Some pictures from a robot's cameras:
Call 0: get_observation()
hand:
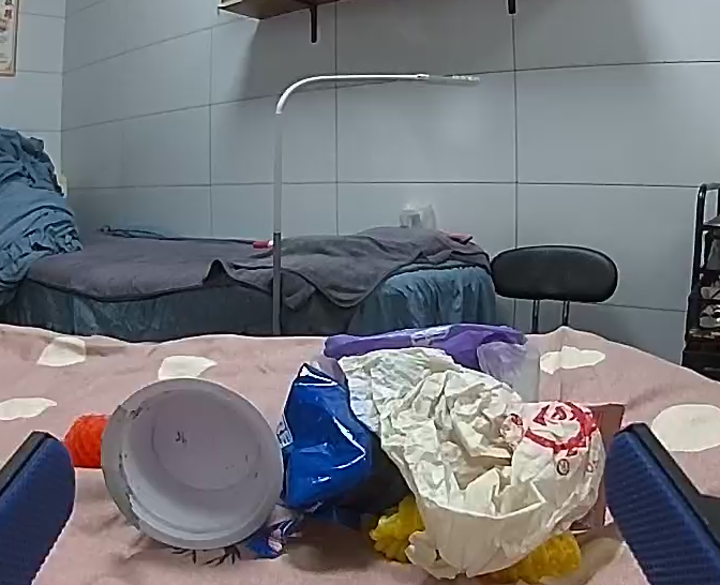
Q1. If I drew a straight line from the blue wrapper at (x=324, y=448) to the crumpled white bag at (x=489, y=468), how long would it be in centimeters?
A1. 8

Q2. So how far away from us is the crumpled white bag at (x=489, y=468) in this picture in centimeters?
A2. 30

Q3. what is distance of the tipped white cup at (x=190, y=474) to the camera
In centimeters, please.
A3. 35

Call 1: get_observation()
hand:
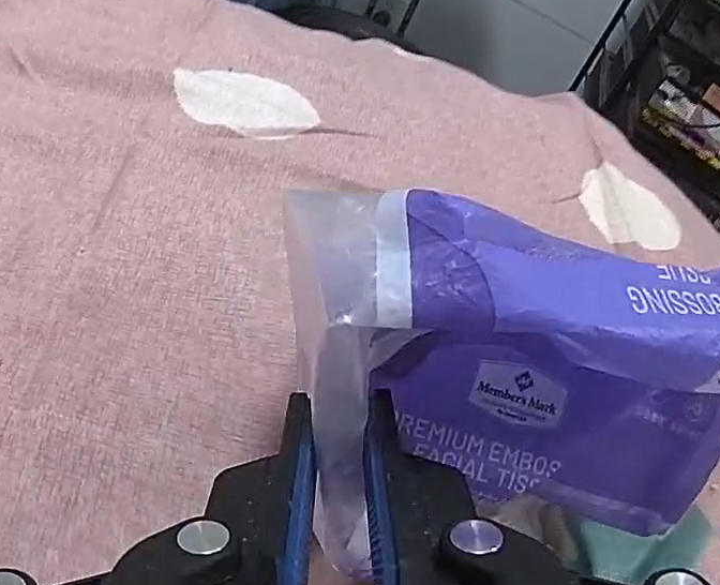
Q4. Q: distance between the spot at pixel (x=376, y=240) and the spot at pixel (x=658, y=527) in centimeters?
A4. 13

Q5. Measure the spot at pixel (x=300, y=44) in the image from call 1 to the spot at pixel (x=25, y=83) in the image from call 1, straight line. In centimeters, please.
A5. 16

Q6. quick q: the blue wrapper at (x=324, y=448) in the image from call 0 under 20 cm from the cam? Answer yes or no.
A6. no

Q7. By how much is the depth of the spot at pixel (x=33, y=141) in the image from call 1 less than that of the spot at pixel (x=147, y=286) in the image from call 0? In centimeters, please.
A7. 125

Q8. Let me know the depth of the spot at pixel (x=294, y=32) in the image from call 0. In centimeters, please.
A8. 206

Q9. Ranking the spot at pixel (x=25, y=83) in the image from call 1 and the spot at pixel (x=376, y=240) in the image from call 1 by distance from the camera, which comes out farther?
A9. spot at pixel (x=25, y=83) in the image from call 1

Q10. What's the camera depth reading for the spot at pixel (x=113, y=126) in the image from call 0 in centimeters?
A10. 274

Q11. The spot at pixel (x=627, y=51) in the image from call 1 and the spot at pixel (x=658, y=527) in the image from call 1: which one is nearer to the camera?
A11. spot at pixel (x=658, y=527) in the image from call 1

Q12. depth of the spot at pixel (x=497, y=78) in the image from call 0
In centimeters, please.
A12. 167

